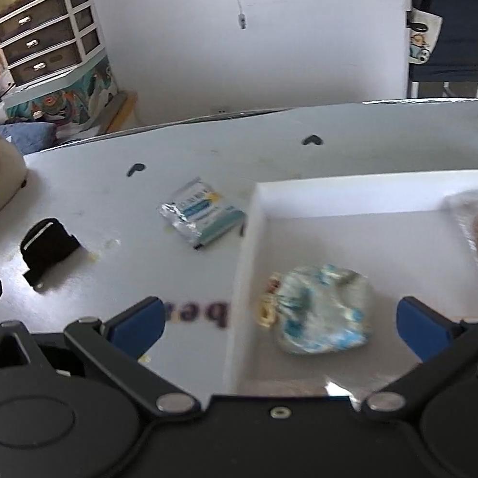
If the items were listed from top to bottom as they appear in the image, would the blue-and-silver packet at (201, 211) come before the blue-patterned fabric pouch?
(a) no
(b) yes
b

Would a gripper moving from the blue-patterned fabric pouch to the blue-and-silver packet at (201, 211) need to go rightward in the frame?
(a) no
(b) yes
a

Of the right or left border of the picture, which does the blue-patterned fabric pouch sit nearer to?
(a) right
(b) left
a

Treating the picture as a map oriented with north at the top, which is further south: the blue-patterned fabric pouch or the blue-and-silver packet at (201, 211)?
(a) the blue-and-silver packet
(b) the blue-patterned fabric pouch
b

